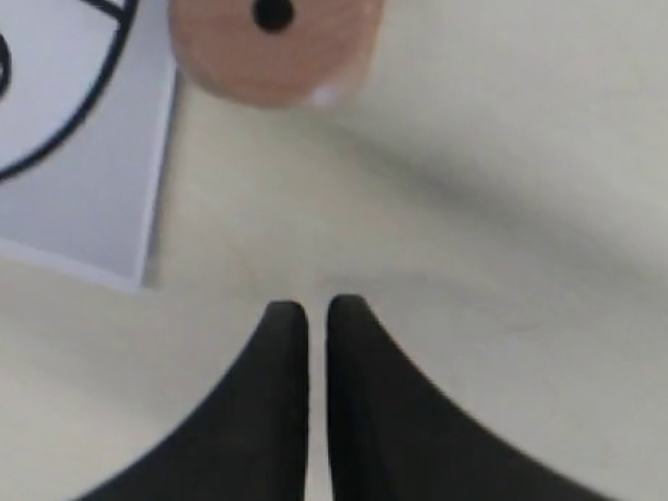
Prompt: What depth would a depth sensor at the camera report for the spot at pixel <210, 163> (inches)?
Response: 5.3 inches

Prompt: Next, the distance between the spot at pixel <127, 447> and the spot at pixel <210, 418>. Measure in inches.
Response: 3.8 inches

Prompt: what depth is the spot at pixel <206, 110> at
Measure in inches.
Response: 5.1 inches

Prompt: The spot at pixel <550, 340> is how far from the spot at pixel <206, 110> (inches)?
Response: 3.3 inches

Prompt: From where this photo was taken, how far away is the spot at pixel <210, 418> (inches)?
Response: 3.2 inches

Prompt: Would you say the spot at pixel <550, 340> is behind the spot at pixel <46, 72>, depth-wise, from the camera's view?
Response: yes

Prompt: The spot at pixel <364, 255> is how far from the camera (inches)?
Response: 5.7 inches

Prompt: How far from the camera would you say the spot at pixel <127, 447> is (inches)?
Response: 6.6 inches

